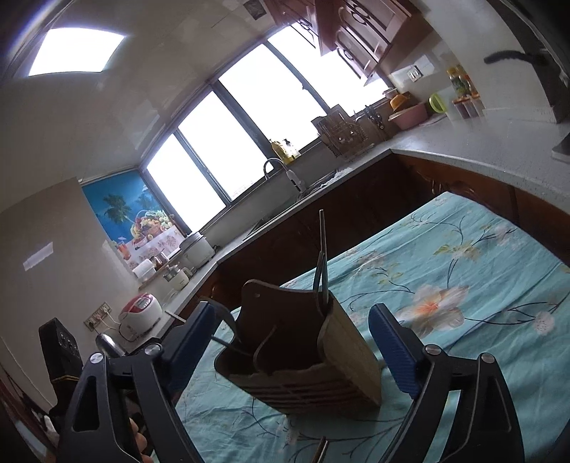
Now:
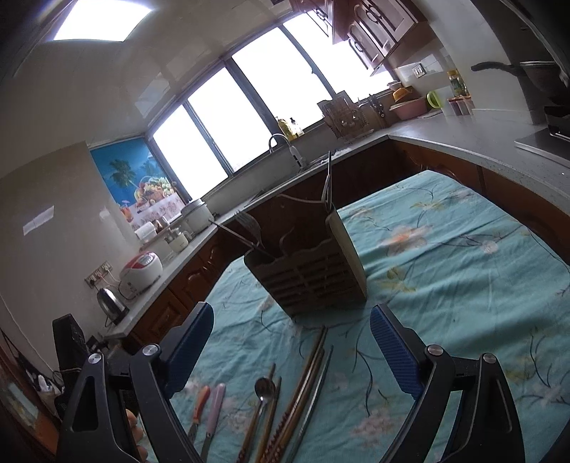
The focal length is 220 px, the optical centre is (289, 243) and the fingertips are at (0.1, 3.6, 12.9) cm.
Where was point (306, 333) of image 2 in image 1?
[302, 442]
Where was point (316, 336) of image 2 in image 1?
[315, 450]
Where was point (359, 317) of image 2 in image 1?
[369, 433]
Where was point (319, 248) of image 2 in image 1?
[310, 372]
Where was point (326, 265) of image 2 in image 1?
[321, 387]
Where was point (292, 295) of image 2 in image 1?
[282, 402]
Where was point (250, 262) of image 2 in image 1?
[222, 366]
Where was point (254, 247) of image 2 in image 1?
[230, 343]
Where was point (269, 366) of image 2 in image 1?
out of view
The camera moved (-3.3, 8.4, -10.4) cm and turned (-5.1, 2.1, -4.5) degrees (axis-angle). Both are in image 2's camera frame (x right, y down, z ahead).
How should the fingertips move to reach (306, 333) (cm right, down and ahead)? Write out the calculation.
Match in image 1: (302, 442)
Lens distortion: too large to triangulate
Depth by eye ~ 29.7 cm
Right of the camera ~ 2.4 cm
Down from the camera ~ 12.9 cm
Offset = (right, down, depth) - fingertips = (2.4, 12.9, 29.7) - (0.1, 3.6, 12.9) = (2.3, 9.3, 16.8) cm
Would closing now pinch that exact spot? no
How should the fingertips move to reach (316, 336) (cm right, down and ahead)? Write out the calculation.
Match in image 1: (315, 450)
Lens distortion: too large to triangulate
Depth by eye ~ 28.3 cm
Right of the camera ~ 3.7 cm
Down from the camera ~ 12.8 cm
Offset = (right, down, depth) - fingertips = (3.7, 12.8, 28.3) - (0.1, 3.6, 12.9) = (3.6, 9.2, 15.4) cm
Would closing now pinch that exact spot? no
